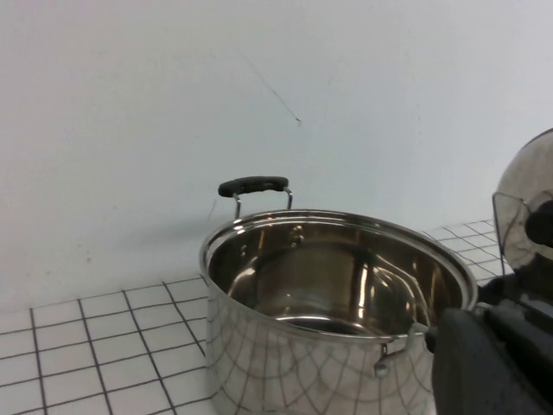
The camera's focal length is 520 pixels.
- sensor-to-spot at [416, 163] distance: 30 inches
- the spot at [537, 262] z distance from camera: 23 inches
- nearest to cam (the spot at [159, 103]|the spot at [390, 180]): the spot at [159, 103]
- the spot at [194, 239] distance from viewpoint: 26 inches
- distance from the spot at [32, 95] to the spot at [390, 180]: 19 inches
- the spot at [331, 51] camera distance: 24 inches
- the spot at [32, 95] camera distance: 19 inches
